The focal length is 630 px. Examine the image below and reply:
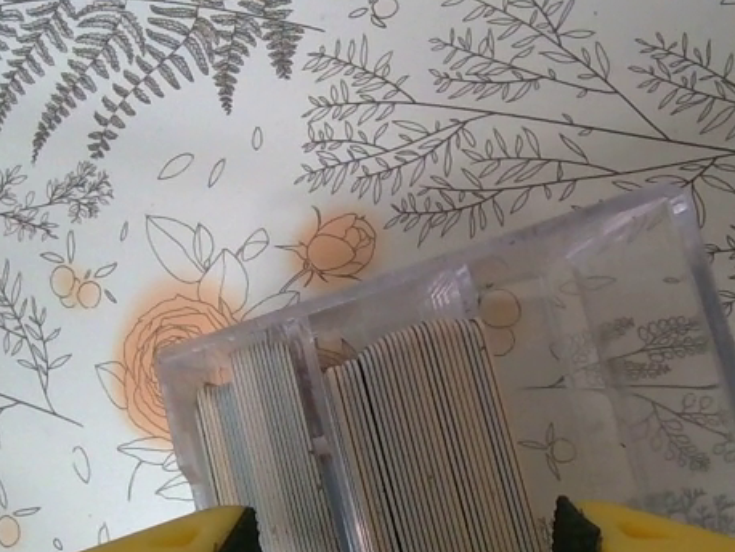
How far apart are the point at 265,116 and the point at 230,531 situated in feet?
0.406

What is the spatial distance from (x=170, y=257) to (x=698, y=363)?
0.141 m

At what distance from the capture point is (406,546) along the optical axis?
10.6 centimetres

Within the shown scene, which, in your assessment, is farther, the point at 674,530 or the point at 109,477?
the point at 109,477

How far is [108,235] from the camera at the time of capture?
189 millimetres

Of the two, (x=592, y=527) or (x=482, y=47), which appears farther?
(x=482, y=47)

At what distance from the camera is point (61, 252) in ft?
0.633

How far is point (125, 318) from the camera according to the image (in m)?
0.184

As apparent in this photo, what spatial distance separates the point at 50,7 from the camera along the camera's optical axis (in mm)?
202

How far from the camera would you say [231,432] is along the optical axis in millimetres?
121

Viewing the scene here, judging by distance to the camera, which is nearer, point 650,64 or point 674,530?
point 674,530

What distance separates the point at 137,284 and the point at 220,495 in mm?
83

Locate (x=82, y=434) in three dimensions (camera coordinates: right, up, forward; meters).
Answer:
(-0.083, -0.046, 0.186)

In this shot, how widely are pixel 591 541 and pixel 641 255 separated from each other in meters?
0.086

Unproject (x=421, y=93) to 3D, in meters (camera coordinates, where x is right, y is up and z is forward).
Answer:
(0.014, 0.047, 0.163)

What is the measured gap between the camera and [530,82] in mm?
155

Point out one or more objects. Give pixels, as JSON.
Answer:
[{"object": "credit cards", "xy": [411, 438]}, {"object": "clear case", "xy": [636, 326]}]

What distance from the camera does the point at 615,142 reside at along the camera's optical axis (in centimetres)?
14.7
